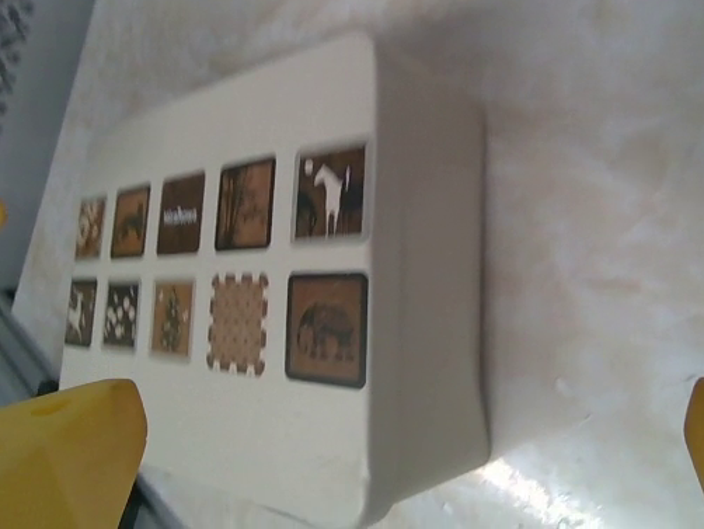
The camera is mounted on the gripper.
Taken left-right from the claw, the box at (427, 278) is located 5 millimetres to the right.
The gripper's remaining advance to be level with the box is 109 millimetres.
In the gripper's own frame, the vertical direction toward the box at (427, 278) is down.
